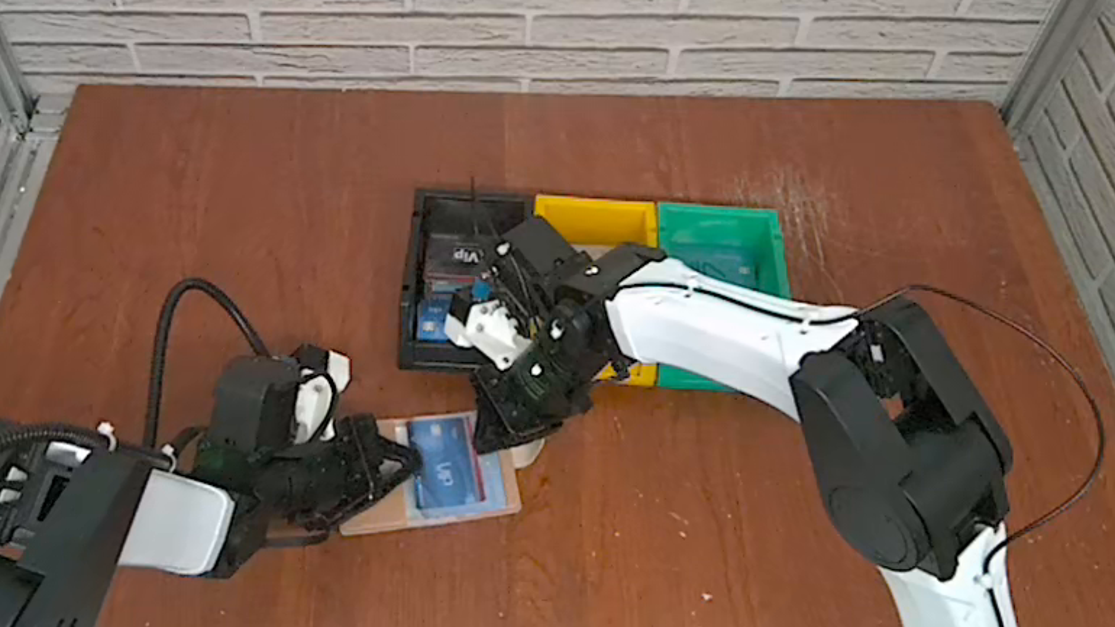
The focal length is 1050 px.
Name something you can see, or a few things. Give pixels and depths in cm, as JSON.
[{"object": "black storage bin", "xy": [449, 233], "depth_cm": 109.6}]
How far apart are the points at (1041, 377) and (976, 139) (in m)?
0.33
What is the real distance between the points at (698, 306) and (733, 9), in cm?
60.7
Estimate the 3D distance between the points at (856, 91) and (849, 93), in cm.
1.0
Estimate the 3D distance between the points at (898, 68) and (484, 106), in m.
0.50
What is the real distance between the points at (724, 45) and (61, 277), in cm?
77.8
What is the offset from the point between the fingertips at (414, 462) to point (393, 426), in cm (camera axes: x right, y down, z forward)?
-2.2, -2.6, 3.2
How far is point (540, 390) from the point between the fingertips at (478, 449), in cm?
13.3
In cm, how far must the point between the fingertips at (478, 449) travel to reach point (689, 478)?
19.3
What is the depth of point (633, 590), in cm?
88.1
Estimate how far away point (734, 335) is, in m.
0.64
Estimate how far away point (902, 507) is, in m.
0.56
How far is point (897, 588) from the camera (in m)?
0.62
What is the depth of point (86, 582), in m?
0.49
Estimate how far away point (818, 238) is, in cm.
113.2
